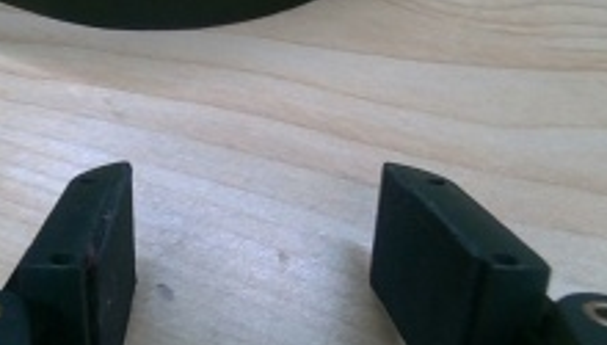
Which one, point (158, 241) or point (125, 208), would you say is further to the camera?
point (158, 241)

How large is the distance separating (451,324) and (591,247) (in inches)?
2.39

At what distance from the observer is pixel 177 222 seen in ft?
0.374

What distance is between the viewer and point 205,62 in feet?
0.444

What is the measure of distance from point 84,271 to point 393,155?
78 millimetres

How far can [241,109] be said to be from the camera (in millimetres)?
130

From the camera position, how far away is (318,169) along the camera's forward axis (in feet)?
0.409

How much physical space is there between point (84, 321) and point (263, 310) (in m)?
0.047

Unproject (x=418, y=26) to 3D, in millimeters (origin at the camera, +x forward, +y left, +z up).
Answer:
(149, -26, 35)

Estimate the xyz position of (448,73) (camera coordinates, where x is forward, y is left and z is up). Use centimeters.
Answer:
(14.2, -3.2, 2.2)

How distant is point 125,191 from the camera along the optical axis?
0.288 ft

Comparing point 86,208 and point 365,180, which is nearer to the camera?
point 86,208

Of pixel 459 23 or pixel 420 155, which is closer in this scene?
pixel 420 155

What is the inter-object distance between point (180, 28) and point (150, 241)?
54 mm

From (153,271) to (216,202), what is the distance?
0.061ft

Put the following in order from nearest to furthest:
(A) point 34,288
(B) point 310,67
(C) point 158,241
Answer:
(A) point 34,288 → (C) point 158,241 → (B) point 310,67

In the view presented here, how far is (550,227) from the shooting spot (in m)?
0.125

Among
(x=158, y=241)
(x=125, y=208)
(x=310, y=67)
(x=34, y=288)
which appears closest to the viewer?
(x=34, y=288)

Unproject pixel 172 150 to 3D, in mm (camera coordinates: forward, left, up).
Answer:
(122, 27, 5)

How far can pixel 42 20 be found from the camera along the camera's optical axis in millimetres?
136

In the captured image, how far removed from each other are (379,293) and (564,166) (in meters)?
0.051

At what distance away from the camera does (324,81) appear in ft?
0.448

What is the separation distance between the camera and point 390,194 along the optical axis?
0.094 meters
